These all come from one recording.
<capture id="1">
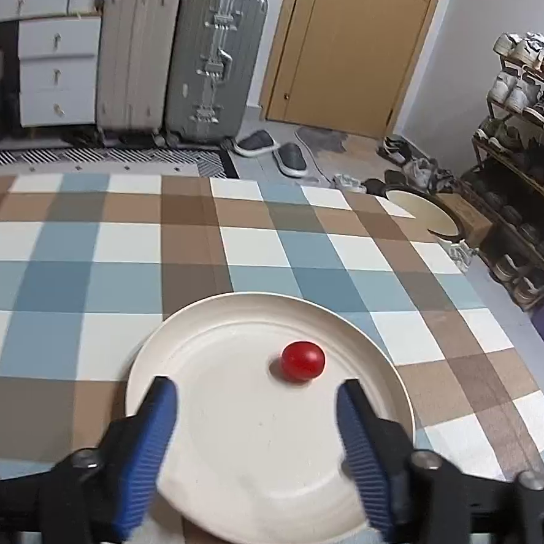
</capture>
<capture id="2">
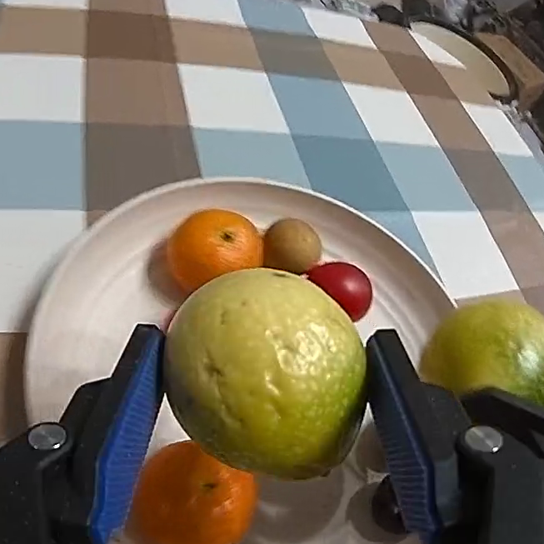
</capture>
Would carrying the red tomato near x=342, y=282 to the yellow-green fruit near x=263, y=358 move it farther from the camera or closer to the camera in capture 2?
closer
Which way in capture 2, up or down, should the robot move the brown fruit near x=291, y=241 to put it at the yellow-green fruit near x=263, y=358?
down
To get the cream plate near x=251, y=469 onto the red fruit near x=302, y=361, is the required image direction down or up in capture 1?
up
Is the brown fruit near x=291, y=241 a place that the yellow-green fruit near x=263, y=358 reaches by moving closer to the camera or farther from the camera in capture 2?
farther
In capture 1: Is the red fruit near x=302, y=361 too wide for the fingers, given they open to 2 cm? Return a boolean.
true
